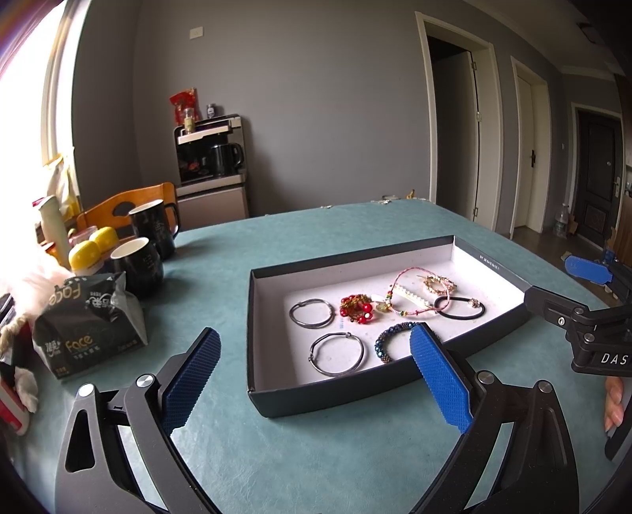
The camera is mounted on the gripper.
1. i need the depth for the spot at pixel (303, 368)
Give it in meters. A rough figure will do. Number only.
0.20
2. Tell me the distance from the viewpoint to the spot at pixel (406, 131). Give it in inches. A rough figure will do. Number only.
56
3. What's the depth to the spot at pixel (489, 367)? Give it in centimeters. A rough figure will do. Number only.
16
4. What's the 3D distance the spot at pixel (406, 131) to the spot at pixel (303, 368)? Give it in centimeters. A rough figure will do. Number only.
169
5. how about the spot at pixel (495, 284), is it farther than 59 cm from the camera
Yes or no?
no
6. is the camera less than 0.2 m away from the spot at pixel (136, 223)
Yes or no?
no
